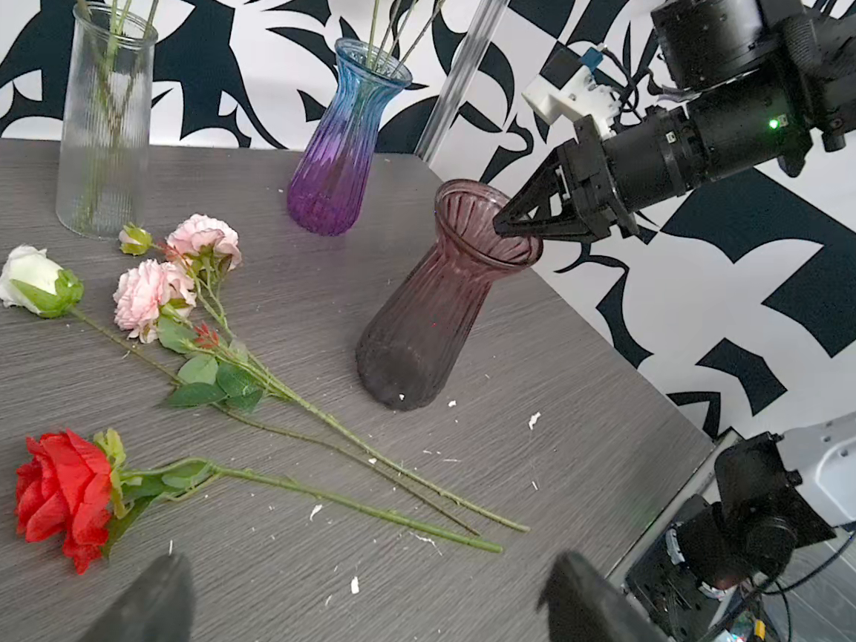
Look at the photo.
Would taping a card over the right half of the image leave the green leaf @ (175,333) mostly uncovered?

yes

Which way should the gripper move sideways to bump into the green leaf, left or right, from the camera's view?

left

